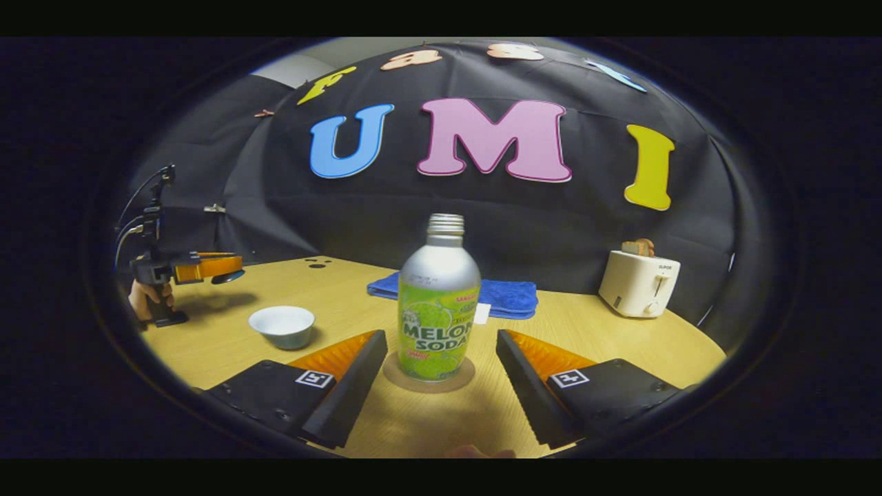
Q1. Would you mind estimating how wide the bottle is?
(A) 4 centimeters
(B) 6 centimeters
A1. B

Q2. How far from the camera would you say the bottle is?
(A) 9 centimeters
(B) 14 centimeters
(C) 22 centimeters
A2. B

